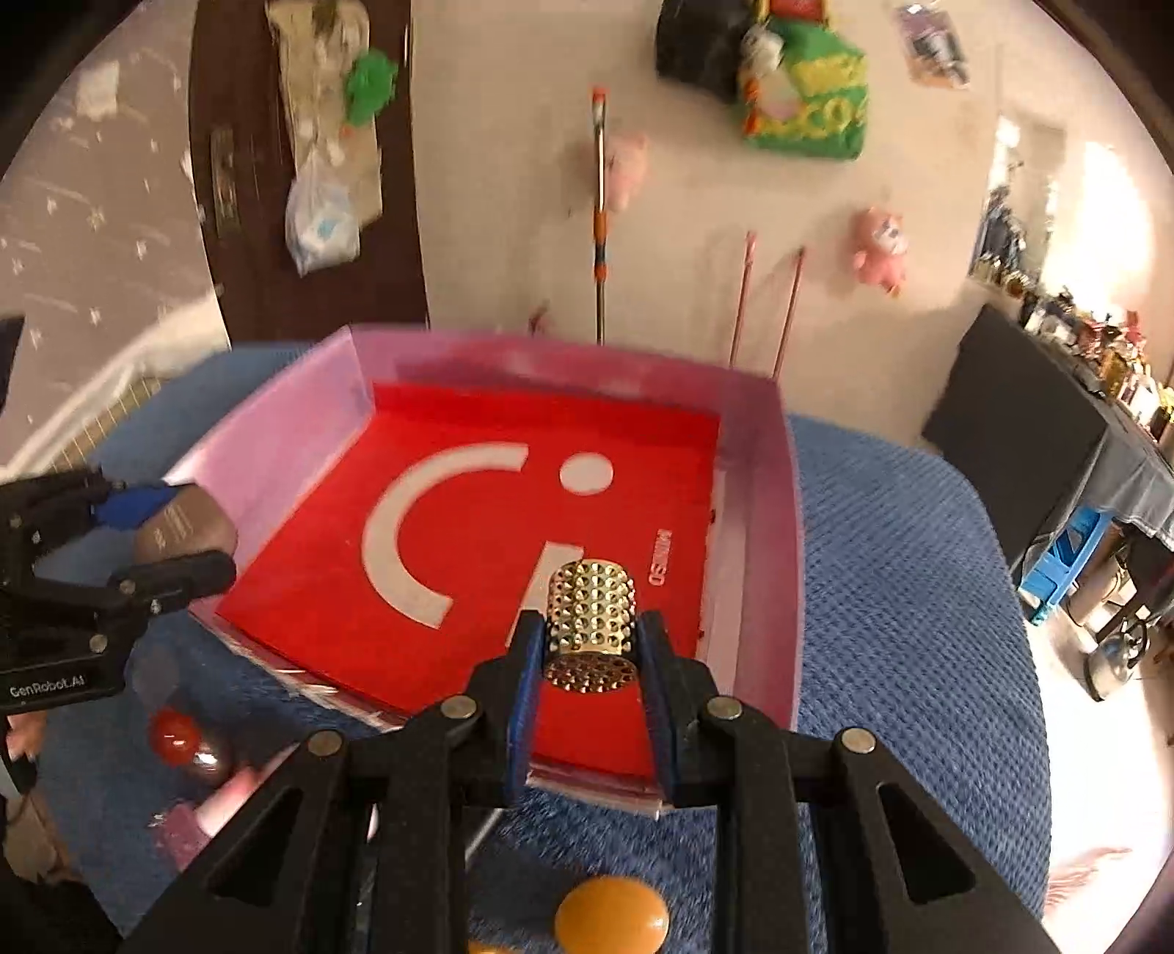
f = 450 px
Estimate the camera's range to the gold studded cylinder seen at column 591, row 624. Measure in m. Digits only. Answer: 0.113
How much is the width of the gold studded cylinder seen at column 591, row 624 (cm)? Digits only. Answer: 2.3
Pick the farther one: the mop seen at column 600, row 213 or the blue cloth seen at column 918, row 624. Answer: mop
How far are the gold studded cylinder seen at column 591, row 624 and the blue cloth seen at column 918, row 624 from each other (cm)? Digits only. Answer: 21.4
